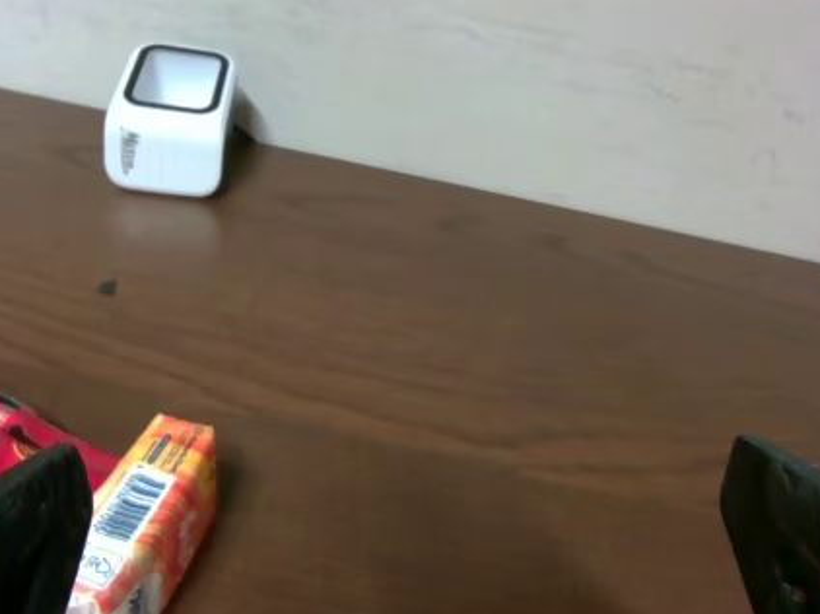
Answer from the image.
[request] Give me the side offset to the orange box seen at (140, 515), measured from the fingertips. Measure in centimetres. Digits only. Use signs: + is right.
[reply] -8.4
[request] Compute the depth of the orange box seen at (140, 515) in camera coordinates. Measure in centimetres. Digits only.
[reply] 20.6
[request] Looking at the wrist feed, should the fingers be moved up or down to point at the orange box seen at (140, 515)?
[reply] down
